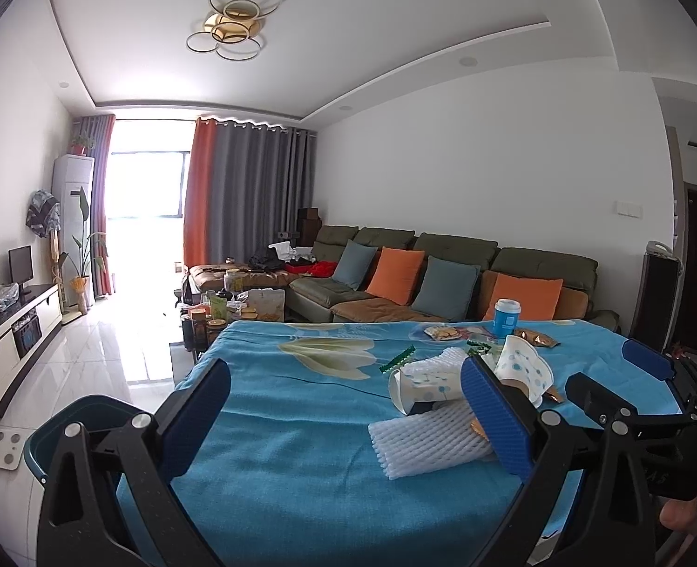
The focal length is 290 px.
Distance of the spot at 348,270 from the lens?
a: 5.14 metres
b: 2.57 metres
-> b
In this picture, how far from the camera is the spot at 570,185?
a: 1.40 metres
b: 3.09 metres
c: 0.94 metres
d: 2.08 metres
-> a
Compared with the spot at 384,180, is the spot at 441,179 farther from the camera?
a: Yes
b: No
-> b
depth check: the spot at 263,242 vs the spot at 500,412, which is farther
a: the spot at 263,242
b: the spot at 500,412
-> a
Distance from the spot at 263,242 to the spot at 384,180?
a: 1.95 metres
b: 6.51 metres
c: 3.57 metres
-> a
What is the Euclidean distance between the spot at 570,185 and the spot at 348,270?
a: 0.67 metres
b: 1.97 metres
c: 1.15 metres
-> b
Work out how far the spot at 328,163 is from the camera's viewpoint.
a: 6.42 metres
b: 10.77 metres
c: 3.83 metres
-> c
